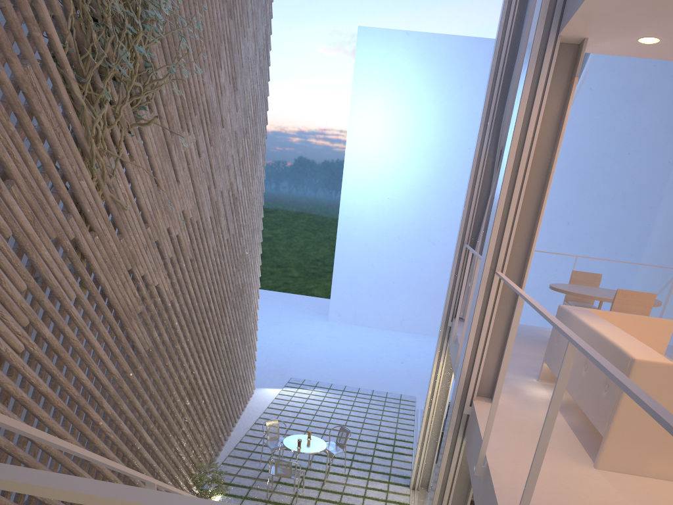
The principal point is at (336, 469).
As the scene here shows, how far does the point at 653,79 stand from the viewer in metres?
7.93

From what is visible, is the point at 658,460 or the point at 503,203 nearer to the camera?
the point at 658,460

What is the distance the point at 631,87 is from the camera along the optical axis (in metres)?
8.00

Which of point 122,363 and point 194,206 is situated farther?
point 194,206

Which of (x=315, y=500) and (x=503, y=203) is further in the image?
(x=315, y=500)

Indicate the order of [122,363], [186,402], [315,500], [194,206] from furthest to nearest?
[315,500] > [186,402] > [194,206] > [122,363]

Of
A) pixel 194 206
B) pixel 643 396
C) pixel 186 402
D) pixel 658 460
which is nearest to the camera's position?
pixel 643 396

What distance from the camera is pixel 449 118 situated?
851 centimetres

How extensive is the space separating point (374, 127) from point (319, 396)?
5.34 meters

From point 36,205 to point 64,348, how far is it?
522 millimetres

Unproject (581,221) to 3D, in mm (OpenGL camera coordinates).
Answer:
(4010, 4061, -8833)

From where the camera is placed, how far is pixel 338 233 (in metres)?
9.46

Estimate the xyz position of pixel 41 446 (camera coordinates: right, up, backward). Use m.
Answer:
(-0.97, 0.08, -1.78)

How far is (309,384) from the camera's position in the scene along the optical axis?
21.6ft

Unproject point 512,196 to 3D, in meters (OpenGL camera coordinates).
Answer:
(0.60, 0.93, -1.84)

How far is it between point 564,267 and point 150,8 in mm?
8486

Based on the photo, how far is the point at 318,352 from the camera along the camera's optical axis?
26.5ft

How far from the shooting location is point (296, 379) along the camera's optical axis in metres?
6.71

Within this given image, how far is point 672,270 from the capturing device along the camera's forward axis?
181 inches

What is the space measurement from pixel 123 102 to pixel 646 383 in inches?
83.1

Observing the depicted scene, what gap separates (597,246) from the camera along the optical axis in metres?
8.96

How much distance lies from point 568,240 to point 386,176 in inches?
126

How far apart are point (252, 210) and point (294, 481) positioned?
8.24ft
